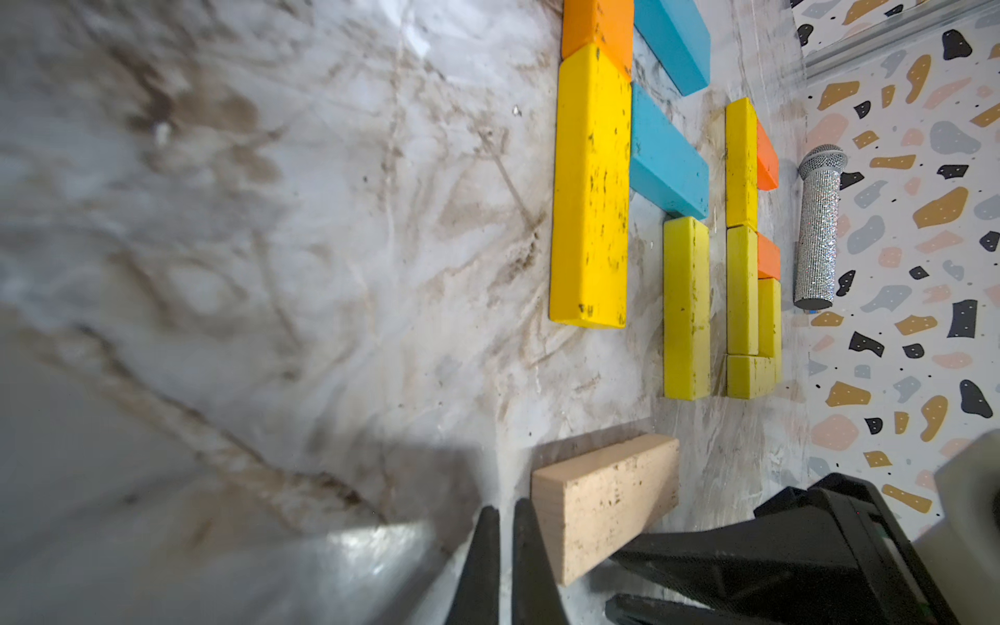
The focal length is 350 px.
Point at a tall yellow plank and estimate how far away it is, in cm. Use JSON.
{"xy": [595, 87], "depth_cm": 12.0}
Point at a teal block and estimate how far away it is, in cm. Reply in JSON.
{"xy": [668, 167], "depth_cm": 16.1}
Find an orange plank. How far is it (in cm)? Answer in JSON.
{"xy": [769, 252], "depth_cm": 30.6}
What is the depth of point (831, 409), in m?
0.60
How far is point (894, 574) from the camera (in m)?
0.12
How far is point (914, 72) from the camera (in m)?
0.56
